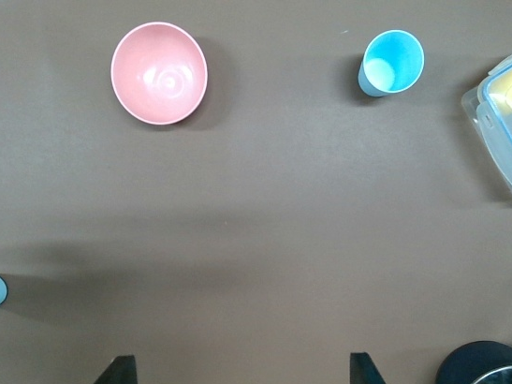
<question>How wide should I open the fingers to get around the pink bowl? (in cm) Roughly is fine. Answer in JSON.</question>
<answer>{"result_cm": 13}</answer>
<question>Report the point-to-point distance between the pink bowl located at x=159, y=75 and the cup located at x=392, y=65. (in cm) Roughly is fine. Answer in JSON.</question>
<answer>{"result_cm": 34}</answer>
